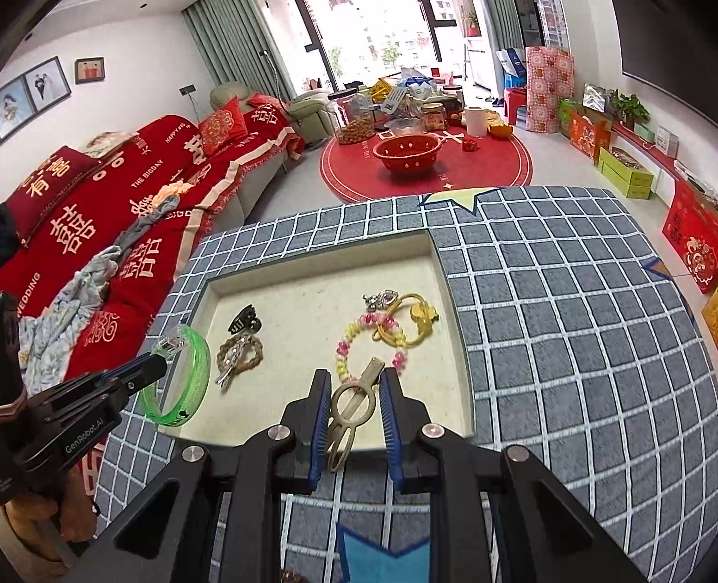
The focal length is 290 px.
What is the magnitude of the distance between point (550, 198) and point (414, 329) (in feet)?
0.956

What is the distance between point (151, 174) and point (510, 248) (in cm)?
191.9

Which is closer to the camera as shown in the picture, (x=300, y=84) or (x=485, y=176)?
(x=485, y=176)

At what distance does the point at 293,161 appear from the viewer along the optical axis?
83.94 inches

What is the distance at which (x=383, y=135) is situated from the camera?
3.207 ft

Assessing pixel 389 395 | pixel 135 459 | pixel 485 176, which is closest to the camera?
pixel 389 395

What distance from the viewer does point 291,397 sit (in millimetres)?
234

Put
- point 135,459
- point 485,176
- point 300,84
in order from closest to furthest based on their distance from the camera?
1. point 135,459
2. point 485,176
3. point 300,84

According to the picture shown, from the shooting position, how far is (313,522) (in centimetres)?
15.9

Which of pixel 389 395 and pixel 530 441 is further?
pixel 530 441

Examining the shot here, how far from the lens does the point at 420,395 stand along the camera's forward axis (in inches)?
8.24

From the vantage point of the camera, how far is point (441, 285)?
26.5 cm

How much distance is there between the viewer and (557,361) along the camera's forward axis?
0.191m

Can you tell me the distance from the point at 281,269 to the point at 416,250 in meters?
0.157

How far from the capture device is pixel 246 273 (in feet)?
1.098

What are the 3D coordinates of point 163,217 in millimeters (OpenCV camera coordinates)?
(-844, -333, 998)

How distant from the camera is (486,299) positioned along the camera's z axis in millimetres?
253

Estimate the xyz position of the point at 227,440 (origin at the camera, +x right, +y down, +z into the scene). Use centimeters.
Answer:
(-12.2, 13.7, 21.8)

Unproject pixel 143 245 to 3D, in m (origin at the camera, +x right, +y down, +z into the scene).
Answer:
(-0.860, -0.200, 0.894)

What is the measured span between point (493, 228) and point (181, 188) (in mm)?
1436

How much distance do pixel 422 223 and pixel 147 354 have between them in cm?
33.2

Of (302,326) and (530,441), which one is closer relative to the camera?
(530,441)

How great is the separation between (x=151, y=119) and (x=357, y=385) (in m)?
2.648
